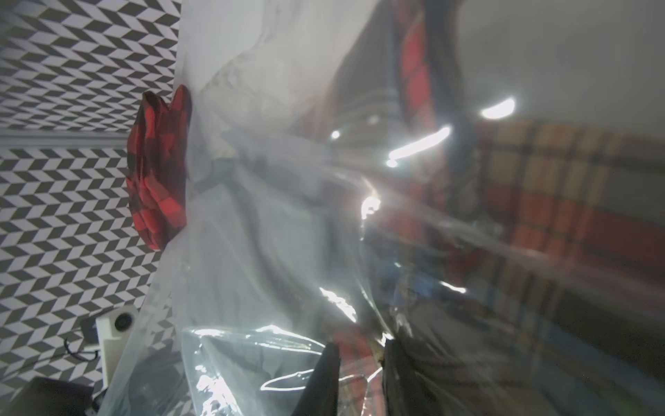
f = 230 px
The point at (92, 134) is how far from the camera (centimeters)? 59.2 centimeters
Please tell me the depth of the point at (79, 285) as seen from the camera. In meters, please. 0.573 meters
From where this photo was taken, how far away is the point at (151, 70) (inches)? 18.2 inches
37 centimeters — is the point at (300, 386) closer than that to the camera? yes
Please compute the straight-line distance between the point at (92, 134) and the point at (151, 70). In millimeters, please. 297 millimeters
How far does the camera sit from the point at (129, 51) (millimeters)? 409 millimeters
